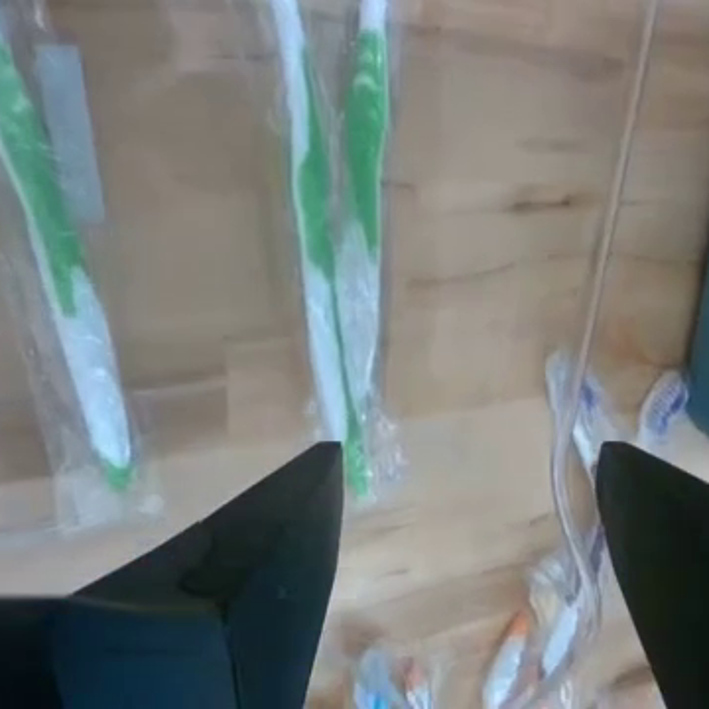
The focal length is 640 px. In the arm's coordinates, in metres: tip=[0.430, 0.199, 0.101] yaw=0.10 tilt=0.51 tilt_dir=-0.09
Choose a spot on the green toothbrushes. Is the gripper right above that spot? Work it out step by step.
Green toothbrushes: pixel (322, 217)
Where the gripper would land: (288, 291)
Gap right in the picture: about 0.012 m
Gap up in the picture: about 0.022 m
Picture right, in the arm's axes = (cos(yaw), sin(yaw)) = (cos(0.10), sin(0.10)) = (0.995, 0.100)
Picture up, in the arm's axes = (-sin(yaw), cos(yaw)) = (-0.100, 0.995)
Move = gap right * picture right + gap up * picture up = 0.012 * (0.995, 0.100) + 0.022 * (-0.100, 0.995) = (0.010, 0.023) m
Target = tip + move = (0.430, 0.199) + (0.010, 0.023) = (0.440, 0.222) m
Distance to move = sqrt(0.010^2 + 0.023^2) = 0.025 m
Lined up (within 0.02 m)? 0.025 >= 0.02, so no
